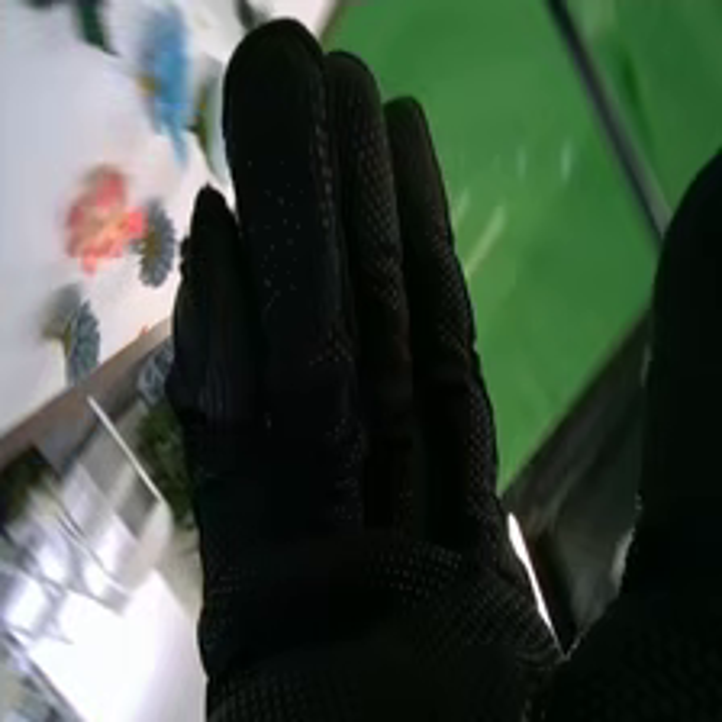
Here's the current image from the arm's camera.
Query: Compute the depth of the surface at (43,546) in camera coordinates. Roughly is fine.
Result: 95 in
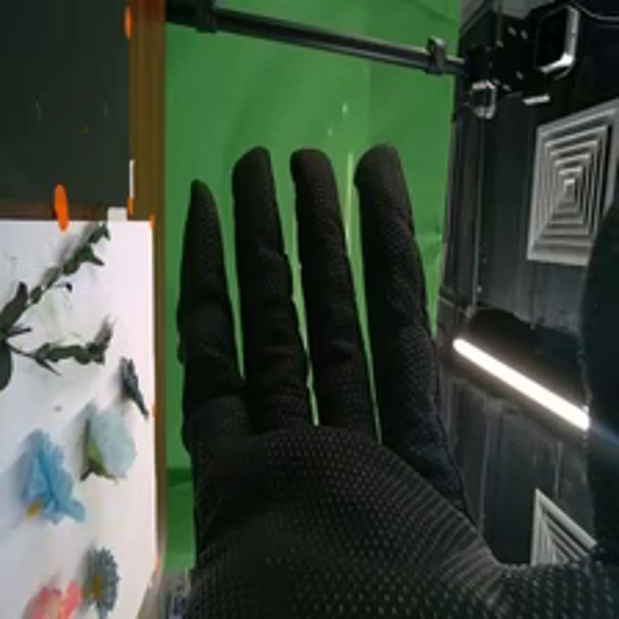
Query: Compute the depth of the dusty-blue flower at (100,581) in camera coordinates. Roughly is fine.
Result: 12 in
